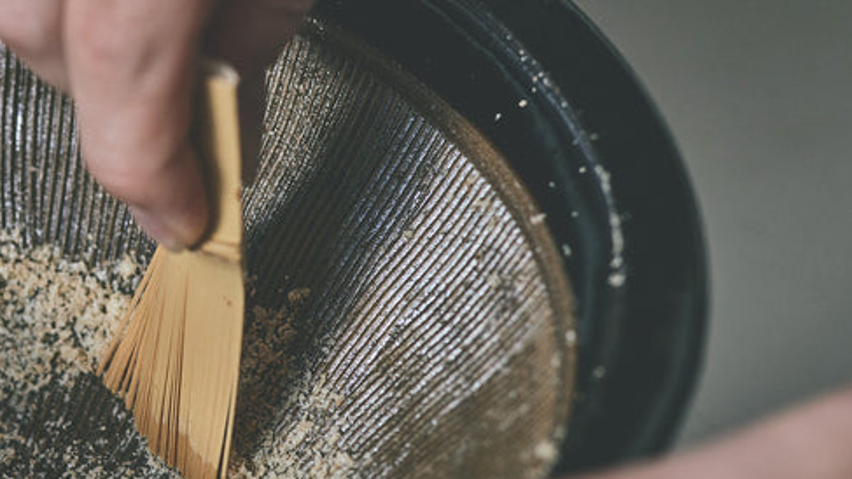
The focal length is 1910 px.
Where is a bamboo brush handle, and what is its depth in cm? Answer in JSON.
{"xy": [221, 156], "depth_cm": 36.4}
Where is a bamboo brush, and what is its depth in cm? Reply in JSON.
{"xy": [191, 319], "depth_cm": 40.4}
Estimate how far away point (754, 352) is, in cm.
45.0
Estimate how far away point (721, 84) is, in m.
0.513
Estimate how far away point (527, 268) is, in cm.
36.4
